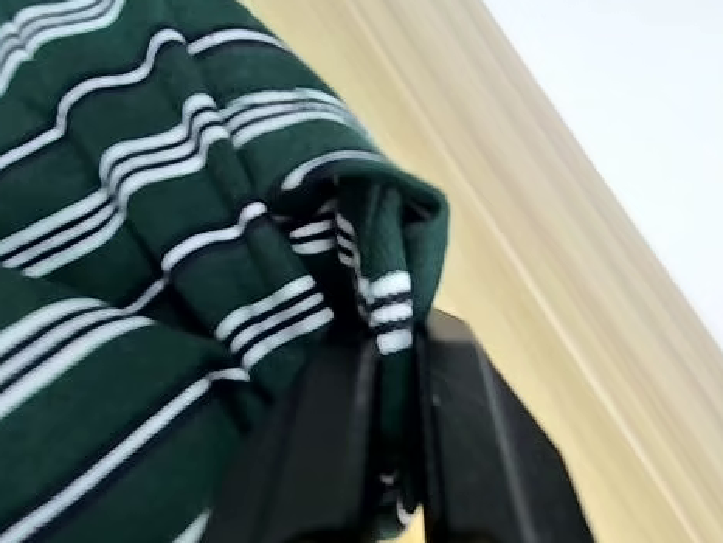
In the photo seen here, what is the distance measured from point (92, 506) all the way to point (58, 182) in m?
0.075

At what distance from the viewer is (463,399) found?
0.211 feet

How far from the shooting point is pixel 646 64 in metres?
0.526

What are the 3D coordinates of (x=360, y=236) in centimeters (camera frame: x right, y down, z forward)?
(0.0, -0.6, 8.0)

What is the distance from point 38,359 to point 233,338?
0.033 m

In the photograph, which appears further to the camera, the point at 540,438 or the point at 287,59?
the point at 287,59

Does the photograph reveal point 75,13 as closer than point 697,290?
Yes

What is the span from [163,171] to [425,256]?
6.7 cm

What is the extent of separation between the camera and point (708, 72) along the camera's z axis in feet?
1.647

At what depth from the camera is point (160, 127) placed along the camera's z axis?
11.5cm

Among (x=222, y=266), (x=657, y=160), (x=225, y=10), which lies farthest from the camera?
(x=657, y=160)

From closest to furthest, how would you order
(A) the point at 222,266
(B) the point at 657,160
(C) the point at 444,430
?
(C) the point at 444,430 → (A) the point at 222,266 → (B) the point at 657,160

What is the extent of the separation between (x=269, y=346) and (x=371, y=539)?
4.0 cm

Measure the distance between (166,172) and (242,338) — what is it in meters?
0.045

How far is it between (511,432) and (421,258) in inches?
1.26

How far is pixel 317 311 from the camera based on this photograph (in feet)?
0.298

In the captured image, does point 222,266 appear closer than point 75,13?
Yes

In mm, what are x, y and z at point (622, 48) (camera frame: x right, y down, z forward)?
(286, -244, 532)

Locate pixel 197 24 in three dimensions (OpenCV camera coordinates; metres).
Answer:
(-0.044, -0.066, 0.126)

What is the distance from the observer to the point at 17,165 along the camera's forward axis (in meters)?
0.113

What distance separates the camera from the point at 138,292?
0.343 feet

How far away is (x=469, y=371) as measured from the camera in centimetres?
6.8

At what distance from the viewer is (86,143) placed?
116 millimetres
